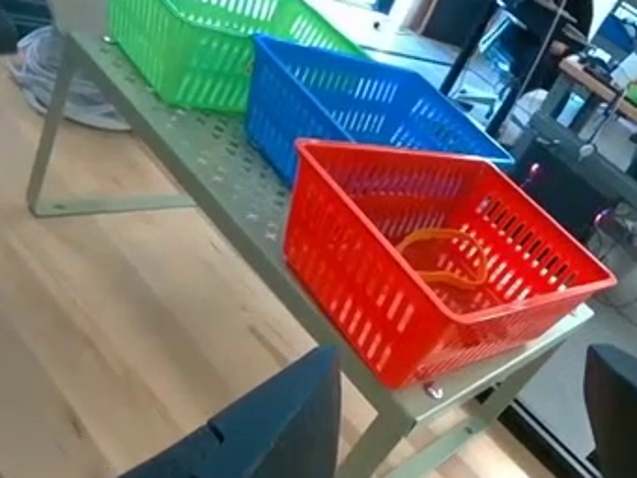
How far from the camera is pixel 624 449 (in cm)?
8.2

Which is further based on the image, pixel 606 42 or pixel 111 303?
pixel 606 42

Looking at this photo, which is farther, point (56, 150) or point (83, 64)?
point (56, 150)

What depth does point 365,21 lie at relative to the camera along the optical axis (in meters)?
4.545

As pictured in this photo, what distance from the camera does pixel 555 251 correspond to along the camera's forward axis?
0.323 meters

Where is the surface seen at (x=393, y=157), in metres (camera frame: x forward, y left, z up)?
(0.304, -0.038, 0.041)

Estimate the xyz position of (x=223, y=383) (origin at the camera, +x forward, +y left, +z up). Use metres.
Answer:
(0.408, 0.061, -0.095)

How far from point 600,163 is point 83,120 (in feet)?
8.861

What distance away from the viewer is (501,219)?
1.141 feet

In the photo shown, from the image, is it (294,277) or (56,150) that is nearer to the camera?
(294,277)

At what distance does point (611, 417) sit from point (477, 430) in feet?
1.302

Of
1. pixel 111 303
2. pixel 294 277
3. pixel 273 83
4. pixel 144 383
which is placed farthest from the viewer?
pixel 111 303

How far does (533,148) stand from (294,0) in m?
2.597

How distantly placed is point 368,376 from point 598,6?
11.953 feet

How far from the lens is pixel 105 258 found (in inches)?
18.12

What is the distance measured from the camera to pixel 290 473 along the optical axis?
74mm

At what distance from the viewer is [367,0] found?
4632 mm

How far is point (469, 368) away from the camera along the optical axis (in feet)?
0.938

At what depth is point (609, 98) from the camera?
8.959ft

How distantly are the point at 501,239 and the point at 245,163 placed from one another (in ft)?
0.511

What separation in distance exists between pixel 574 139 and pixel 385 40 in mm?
1939

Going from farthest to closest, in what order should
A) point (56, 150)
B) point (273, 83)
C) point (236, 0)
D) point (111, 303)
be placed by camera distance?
1. point (56, 150)
2. point (236, 0)
3. point (111, 303)
4. point (273, 83)

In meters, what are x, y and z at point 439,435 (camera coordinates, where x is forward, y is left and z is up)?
(0.441, -0.092, -0.148)
